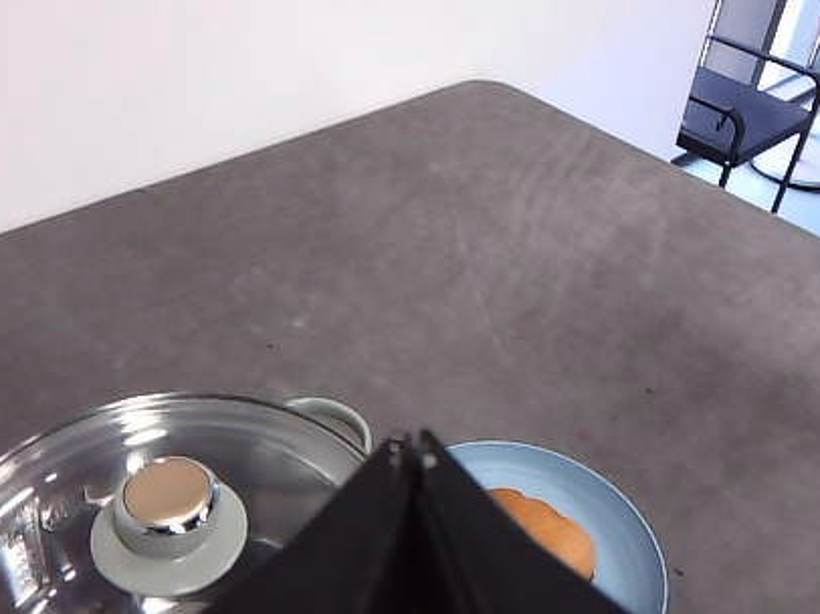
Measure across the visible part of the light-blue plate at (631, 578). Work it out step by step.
Real span ~ 15.6 cm
Edges: (497, 440), (667, 590)
Apparent span = sqrt((667 - 497)**2 + (590 - 440)**2) = 227 px
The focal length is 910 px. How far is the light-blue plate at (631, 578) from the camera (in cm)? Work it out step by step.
Depth = focal length * real span / apparent span = 910 * 15.6 / 227 = 62.5 cm
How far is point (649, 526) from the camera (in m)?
0.669
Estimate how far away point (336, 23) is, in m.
1.080
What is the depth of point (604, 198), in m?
1.047
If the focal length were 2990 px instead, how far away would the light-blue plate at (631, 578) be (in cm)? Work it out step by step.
Depth = focal length * real span / apparent span = 2990 * 15.6 / 227 = 205.5 cm
